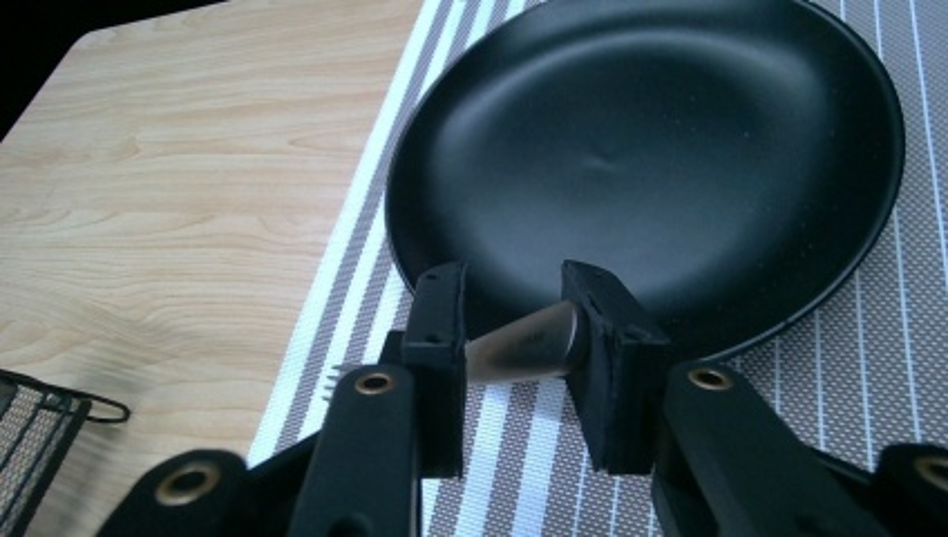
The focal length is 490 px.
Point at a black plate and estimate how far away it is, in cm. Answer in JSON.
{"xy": [660, 139], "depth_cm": 22.4}
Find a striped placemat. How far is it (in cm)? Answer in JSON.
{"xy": [850, 374], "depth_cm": 16.7}
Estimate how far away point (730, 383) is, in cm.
6.9
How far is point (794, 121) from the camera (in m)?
0.201
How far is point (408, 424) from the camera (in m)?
0.062
